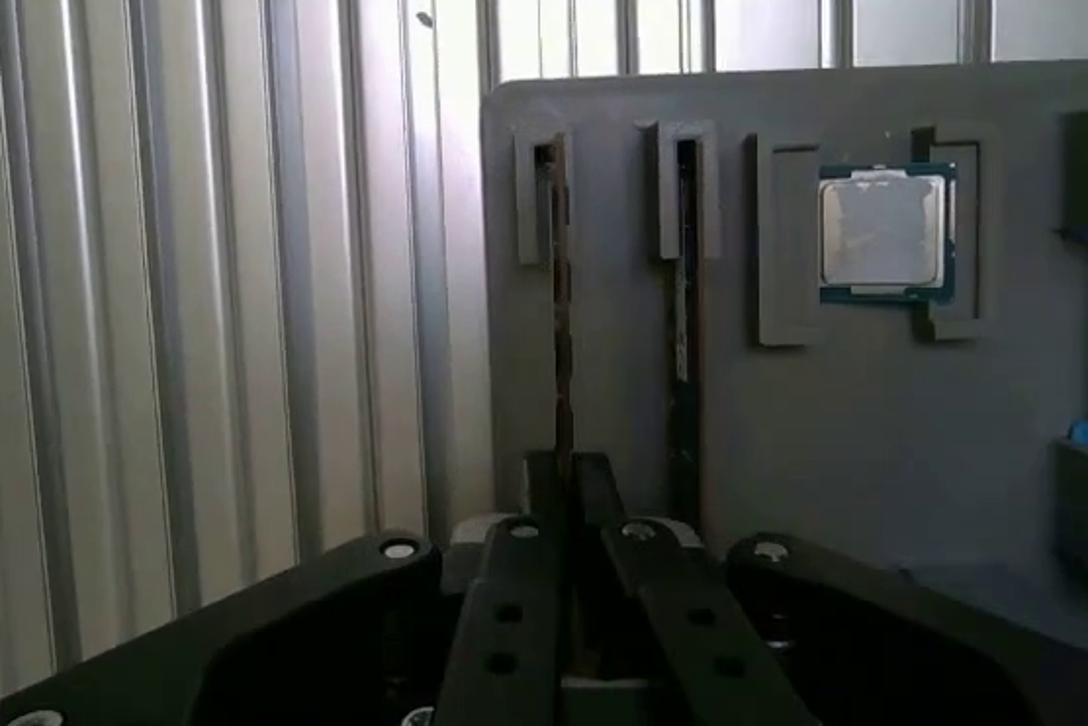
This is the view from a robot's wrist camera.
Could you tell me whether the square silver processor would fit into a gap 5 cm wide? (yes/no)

yes

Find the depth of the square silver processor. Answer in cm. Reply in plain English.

Close to 20.6 cm.

